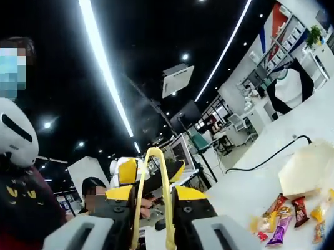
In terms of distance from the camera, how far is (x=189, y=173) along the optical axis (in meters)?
0.775

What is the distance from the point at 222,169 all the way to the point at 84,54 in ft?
9.430

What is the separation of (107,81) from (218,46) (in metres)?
3.400

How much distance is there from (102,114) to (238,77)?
5494mm

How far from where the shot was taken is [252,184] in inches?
15.23

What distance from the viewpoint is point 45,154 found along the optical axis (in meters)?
2.752

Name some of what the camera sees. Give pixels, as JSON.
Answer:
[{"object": "white bench", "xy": [329, 119]}, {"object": "black cable", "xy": [266, 162]}, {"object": "cream hexagonal paper container", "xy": [306, 167]}]

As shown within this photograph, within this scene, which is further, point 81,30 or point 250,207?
point 81,30

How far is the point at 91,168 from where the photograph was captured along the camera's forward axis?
13.340 feet

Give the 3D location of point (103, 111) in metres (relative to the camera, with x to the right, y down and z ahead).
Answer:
(-1.623, -0.362, 3.083)

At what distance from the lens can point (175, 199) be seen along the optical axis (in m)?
0.090

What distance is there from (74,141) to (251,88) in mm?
6255

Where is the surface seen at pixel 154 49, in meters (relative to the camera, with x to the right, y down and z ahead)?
(-0.216, -1.596, 2.469)

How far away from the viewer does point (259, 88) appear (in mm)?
3722

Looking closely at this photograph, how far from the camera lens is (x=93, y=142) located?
12.974 ft

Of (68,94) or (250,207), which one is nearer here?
(250,207)

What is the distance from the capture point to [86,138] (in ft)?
11.771
